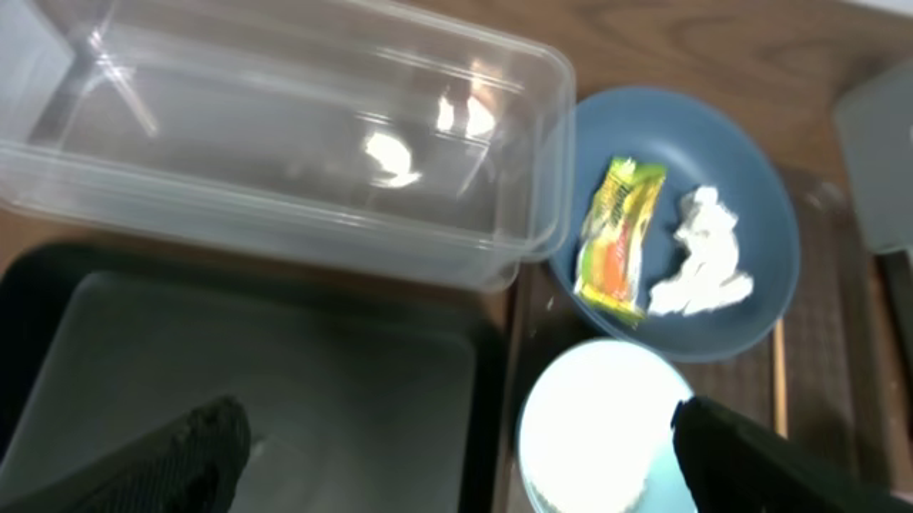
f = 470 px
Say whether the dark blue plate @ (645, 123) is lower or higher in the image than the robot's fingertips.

higher

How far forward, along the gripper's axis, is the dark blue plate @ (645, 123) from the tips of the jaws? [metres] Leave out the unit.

0.306

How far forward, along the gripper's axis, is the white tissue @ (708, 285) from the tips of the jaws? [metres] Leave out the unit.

0.224

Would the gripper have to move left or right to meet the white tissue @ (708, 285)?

right

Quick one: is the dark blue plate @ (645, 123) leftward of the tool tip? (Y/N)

N

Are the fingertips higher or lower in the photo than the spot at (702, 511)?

higher

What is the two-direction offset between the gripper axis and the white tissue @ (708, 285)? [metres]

right 0.182; down 0.095

